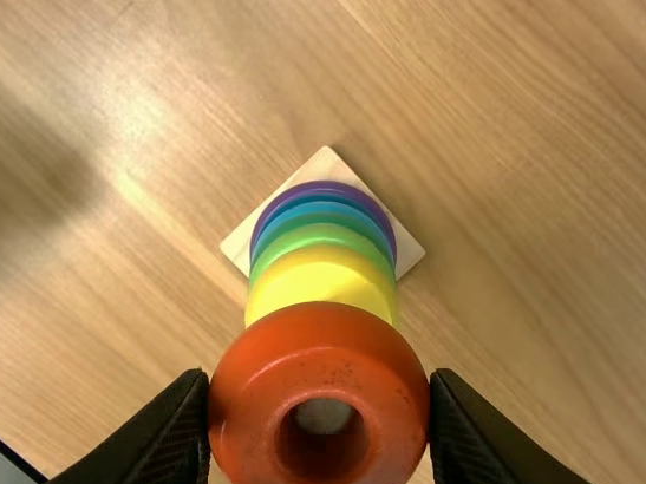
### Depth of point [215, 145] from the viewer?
Around 26.5 centimeters

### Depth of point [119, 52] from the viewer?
Around 25.3 centimeters

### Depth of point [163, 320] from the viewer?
Around 28.3 centimeters

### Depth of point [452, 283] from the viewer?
Around 28.4 centimeters

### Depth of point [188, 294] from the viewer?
Around 28.1 centimeters

